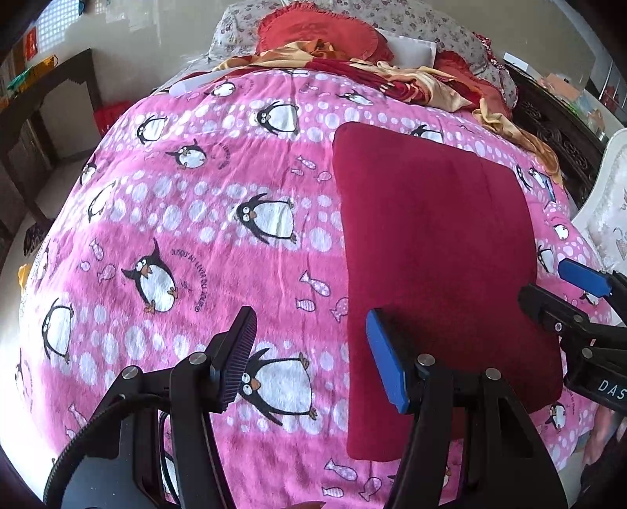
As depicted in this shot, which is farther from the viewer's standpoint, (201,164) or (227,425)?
(201,164)

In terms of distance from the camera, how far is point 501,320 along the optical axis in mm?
120

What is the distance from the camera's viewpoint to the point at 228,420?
0.12 meters

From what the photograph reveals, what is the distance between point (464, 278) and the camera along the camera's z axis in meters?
0.13

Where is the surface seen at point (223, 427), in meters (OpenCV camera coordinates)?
(-0.056, 0.111, 0.120)

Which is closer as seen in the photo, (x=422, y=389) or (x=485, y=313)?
(x=422, y=389)

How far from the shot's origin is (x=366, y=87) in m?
0.31

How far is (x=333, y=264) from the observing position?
19.3cm

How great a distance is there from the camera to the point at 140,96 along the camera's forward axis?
91.8cm

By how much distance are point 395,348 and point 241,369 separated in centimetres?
6.3

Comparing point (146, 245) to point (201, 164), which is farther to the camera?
point (201, 164)

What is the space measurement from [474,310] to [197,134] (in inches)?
12.63

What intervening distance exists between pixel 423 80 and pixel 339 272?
1.252 ft

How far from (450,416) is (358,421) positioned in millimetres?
82

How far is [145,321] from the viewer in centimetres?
14.2

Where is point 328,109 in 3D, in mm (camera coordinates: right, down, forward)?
(23, -179, 255)

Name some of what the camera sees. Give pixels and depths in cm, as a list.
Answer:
- pink penguin-print blanket (220,219): 19.6 cm

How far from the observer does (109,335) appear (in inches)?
4.97
